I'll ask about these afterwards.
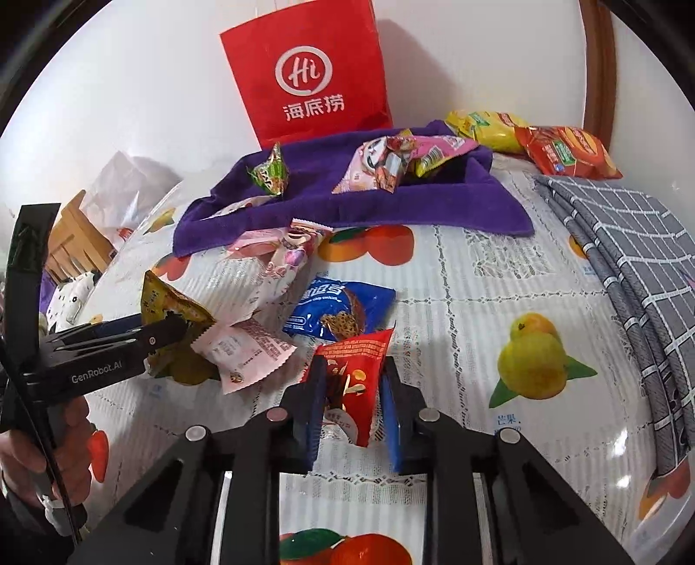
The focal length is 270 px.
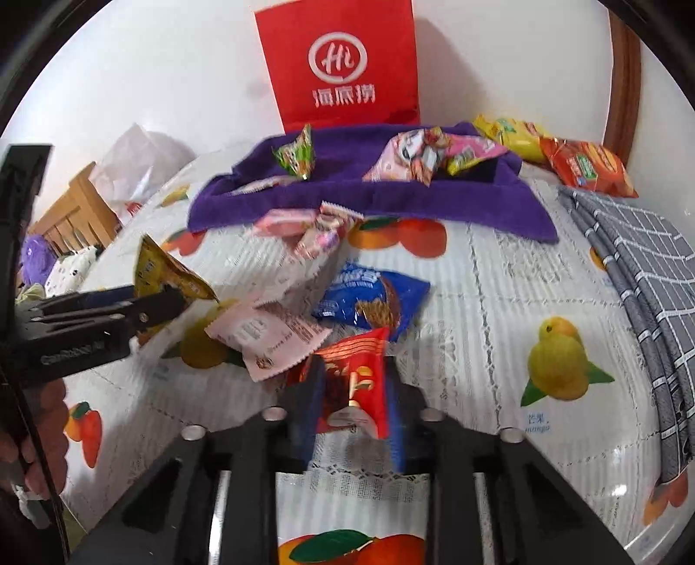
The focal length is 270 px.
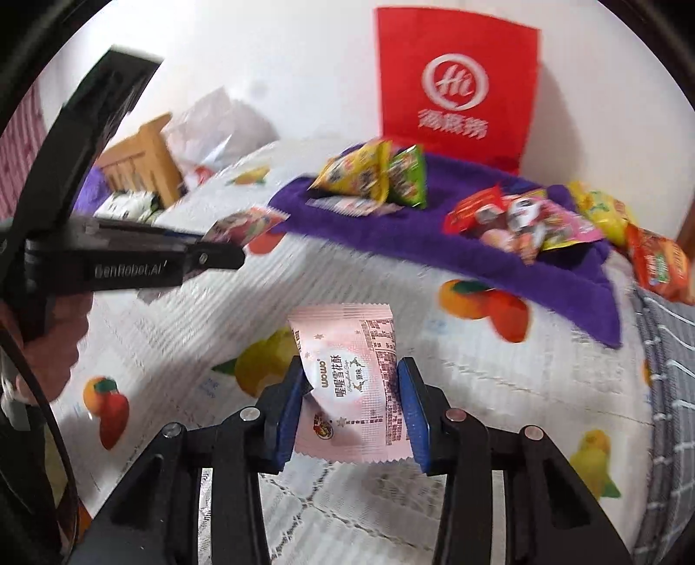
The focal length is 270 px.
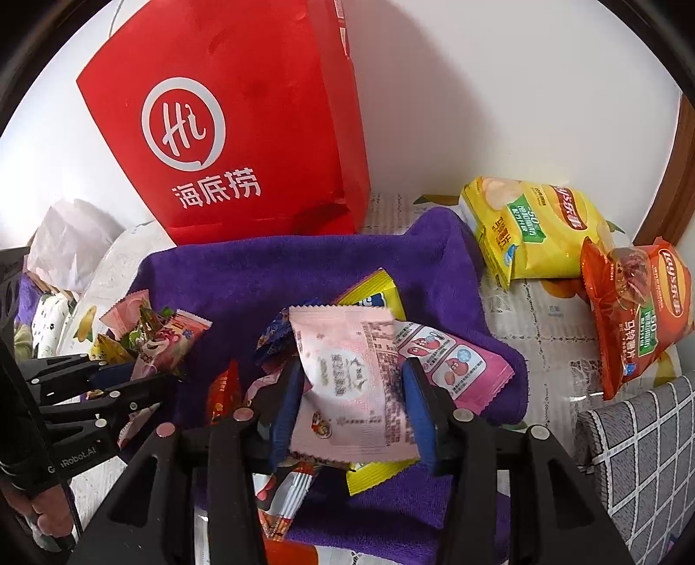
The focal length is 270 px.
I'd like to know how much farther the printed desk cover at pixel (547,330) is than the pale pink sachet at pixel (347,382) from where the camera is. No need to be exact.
7 cm
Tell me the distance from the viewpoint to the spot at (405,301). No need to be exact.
20 cm
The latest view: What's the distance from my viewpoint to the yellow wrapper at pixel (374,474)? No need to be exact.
11 cm
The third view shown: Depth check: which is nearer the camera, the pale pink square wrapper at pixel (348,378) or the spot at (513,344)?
the pale pink square wrapper at pixel (348,378)
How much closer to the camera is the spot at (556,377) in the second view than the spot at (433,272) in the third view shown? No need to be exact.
10 cm
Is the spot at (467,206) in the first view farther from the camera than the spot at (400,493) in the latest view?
yes
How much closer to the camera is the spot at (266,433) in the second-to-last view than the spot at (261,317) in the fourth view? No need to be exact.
14 cm
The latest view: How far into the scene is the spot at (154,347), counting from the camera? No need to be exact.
14 cm
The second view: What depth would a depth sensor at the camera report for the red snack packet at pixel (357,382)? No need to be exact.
11 cm
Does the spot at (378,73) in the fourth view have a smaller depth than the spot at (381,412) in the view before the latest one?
no
